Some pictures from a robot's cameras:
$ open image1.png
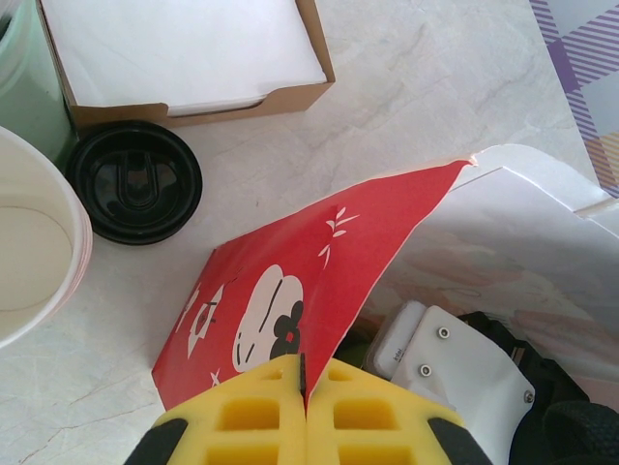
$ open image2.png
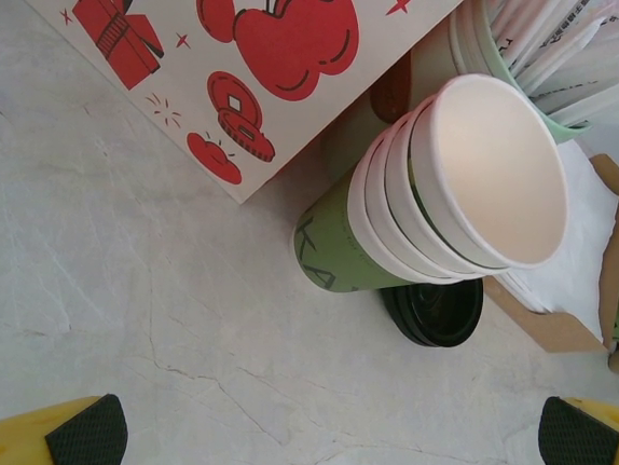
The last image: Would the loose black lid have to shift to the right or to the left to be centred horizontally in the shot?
left
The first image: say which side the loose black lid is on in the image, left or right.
left
